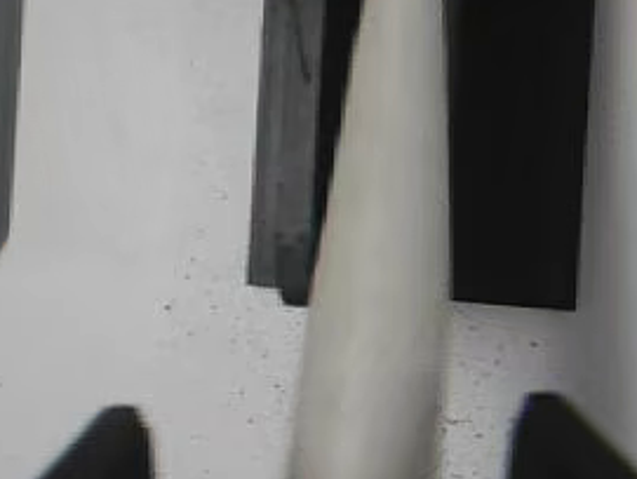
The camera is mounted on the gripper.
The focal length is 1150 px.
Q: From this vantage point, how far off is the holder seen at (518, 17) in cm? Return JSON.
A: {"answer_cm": 26.6}
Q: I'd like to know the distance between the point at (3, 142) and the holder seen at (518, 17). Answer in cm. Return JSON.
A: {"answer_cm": 12.9}
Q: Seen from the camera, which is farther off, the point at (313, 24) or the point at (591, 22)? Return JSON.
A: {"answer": "point at (591, 22)"}
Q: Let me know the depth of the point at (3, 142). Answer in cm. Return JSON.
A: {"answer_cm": 28.8}
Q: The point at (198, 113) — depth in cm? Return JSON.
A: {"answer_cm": 28.3}
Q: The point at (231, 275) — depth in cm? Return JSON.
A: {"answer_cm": 28.1}
